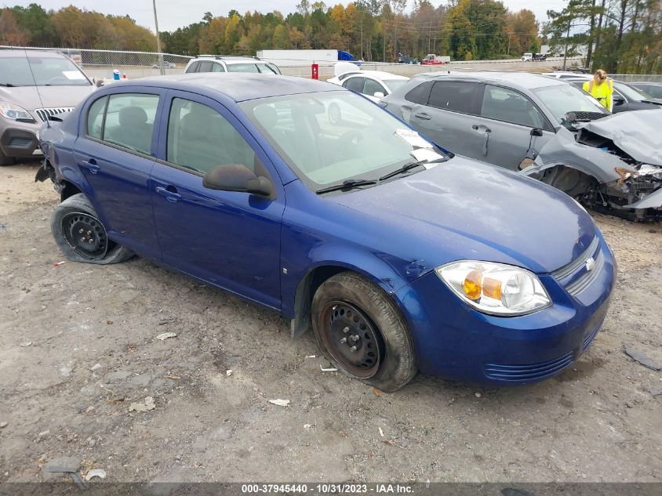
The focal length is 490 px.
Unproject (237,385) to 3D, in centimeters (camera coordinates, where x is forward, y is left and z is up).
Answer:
(309, 59, -87)

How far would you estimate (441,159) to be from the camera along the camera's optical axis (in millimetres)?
3818

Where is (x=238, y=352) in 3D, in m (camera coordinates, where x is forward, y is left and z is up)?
(3.44, 0.65, -0.73)

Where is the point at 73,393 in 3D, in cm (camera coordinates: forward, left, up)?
(302, 158, -89)

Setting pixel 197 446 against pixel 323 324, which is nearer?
pixel 197 446

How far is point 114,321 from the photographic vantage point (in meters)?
3.81

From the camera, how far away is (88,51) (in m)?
18.2

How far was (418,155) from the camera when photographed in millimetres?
3697

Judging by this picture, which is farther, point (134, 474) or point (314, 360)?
point (314, 360)

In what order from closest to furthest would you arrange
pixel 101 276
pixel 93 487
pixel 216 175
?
pixel 93 487 → pixel 216 175 → pixel 101 276

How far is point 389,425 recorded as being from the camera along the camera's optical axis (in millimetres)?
2742

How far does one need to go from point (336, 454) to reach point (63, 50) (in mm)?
17159

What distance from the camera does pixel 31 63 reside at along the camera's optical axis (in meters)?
8.98

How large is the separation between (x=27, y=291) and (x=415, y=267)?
3.54 m

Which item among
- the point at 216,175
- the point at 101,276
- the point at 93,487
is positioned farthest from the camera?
the point at 101,276

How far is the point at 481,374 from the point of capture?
2.61 meters

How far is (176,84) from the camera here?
3690 millimetres

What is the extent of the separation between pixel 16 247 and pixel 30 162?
15.2 feet

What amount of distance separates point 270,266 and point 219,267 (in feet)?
1.72

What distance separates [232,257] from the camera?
3.38 m

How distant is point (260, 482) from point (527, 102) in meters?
5.83

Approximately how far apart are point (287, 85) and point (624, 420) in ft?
10.4
